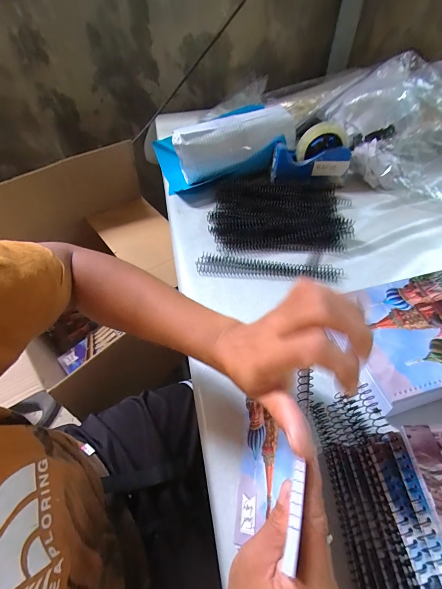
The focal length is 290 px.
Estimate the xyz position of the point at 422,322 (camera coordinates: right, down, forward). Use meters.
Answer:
(0.261, 0.037, 0.371)

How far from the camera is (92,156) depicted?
2.126 feet

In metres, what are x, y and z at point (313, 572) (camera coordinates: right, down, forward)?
(0.056, 0.170, 0.175)

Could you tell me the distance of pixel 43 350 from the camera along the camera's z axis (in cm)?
68.3

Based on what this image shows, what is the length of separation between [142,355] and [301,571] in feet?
1.56

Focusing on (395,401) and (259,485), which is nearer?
(259,485)

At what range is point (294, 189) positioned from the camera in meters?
0.58

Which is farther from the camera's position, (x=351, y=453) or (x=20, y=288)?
(x=351, y=453)

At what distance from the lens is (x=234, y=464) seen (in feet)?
1.03

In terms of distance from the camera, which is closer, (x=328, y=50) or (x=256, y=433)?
(x=256, y=433)

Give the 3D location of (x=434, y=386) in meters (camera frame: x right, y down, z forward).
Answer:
(0.240, 0.103, 0.321)

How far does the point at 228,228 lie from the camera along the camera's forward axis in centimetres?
52.1

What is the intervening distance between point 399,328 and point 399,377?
70 millimetres

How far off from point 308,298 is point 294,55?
1041mm

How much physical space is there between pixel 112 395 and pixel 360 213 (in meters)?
0.62

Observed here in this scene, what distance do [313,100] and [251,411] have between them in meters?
0.67

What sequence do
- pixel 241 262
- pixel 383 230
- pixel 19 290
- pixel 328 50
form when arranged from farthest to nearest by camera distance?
pixel 328 50 > pixel 383 230 > pixel 241 262 > pixel 19 290

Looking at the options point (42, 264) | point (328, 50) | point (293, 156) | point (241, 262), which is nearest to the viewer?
point (42, 264)

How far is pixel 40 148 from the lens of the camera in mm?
982

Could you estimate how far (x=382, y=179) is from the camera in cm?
58.6

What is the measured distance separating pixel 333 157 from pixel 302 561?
2.050 feet

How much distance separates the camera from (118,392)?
597 millimetres

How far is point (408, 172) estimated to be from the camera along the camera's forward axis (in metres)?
0.58
